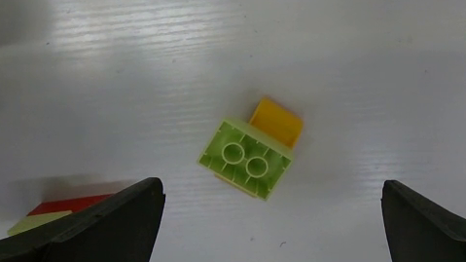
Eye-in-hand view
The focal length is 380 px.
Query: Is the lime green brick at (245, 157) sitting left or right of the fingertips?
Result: Hmm, left.
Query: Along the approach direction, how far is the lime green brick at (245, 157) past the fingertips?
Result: Roughly 5.4 cm.
